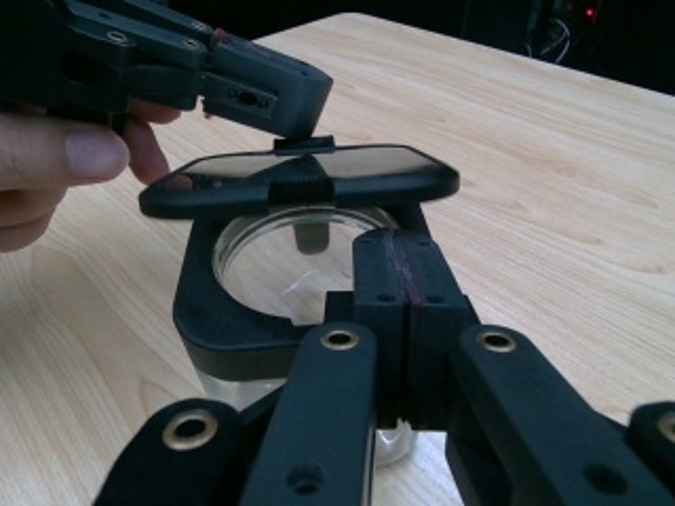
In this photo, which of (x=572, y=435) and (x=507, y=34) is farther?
(x=507, y=34)

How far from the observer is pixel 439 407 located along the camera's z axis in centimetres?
7.9

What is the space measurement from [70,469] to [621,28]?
5.897 ft

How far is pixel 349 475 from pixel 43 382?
0.202 m

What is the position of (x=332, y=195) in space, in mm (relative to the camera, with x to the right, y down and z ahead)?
(-1, -14, 109)

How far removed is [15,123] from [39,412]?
0.120 metres

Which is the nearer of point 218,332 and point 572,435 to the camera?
point 572,435

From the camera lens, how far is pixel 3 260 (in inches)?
10.27

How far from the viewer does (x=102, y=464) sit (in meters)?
0.173

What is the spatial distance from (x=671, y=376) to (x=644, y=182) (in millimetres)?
156

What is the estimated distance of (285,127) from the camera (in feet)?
0.522

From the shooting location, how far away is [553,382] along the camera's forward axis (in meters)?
0.061

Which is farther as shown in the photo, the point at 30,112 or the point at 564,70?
the point at 564,70

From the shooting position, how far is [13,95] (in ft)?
0.388

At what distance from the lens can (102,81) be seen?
0.124m

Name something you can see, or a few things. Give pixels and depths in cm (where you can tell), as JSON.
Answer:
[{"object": "black square collar", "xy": [214, 317], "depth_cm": 9.7}, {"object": "clear window", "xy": [298, 178]}]

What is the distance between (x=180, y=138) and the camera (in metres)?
0.357

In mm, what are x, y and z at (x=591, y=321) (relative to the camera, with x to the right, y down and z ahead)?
(120, 32, 212)
